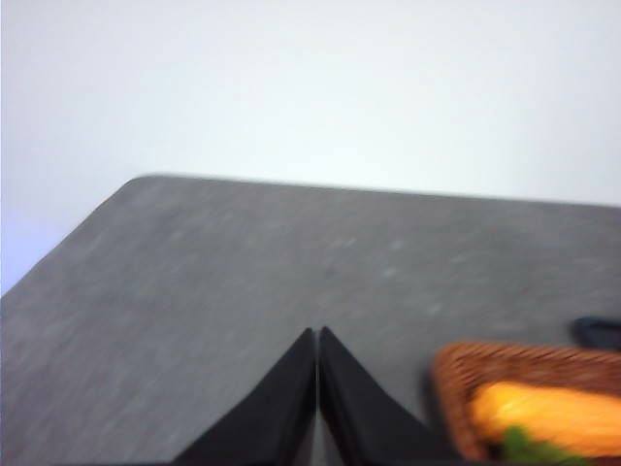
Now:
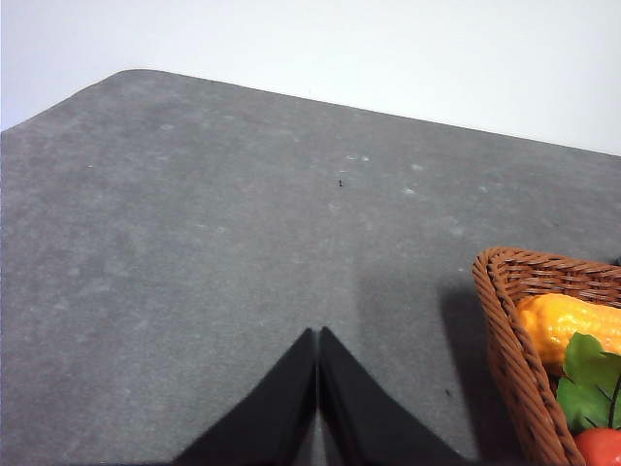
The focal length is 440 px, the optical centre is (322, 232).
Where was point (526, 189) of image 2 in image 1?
[495, 255]
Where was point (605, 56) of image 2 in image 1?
[557, 122]
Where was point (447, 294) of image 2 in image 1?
[424, 376]
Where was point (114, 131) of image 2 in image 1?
[131, 246]
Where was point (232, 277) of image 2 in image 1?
[241, 382]
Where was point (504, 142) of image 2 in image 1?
[476, 205]
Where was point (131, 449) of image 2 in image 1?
out of view
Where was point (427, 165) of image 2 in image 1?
[406, 241]
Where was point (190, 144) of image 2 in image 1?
[197, 250]
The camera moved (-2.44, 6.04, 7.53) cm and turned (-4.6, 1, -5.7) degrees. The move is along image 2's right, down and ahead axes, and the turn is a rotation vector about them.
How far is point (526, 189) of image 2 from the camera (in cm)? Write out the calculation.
Match in image 1: (495, 255)
Lens distortion: small
Without the rotation = (495, 255) rotated by (4.6, -1, 5.7) degrees = (484, 236)
Shift in y = 236 − 189 = 47 px
Pixels from centre = 236 − 232 = 4 px
Depth = (focal length × move down − pixels from centre × move ahead) / shift = (440 × 6.04 − 4 × 7.53) / 47 = (2657.6 − 30.12) / 47 = 2627.48 / 47 = 55.9 cm
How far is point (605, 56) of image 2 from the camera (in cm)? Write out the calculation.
Match in image 1: (557, 122)
Lens distortion: small
Without the rotation = (557, 122) rotated by (4.6, -1, 5.7) degrees = (564, 109)
Shift in y = 109 − 56 = 53 px
Pixels from centre = 109 − 232 = -123 px
Depth = (focal length × move down − pixels from centre × move ahead) / shift = (440 × 6.04 − (-123) × 7.53) / 53 = (2657.6 − (-926.19)) / 53 = 3583.79 / 53 = 67.6 cm
